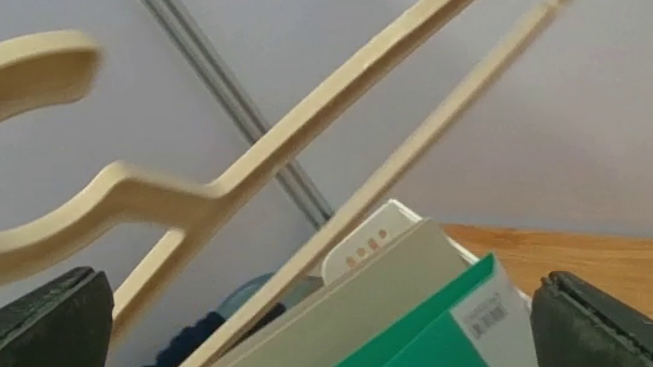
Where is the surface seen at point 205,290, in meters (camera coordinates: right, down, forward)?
(-0.168, 0.148, 1.101)

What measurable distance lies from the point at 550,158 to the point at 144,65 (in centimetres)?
52.4

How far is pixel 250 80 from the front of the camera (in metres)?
1.086

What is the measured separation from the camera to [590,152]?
82.5 centimetres

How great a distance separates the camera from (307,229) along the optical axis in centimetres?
123.4

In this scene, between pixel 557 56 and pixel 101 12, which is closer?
pixel 557 56

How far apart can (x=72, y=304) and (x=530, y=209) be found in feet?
2.853

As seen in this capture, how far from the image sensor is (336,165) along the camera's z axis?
3.689 feet

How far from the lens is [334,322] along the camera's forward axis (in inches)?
22.95

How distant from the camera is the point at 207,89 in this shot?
1.104 m

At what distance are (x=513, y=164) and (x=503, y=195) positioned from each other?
0.206 ft

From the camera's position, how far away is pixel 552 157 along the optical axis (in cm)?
86.0

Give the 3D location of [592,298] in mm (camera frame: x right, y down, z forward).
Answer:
(40, 17, 119)

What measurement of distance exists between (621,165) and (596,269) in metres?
0.127

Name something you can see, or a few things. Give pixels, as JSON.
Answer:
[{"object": "hanger", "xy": [281, 128]}]

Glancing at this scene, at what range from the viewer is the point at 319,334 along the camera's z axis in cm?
58.3
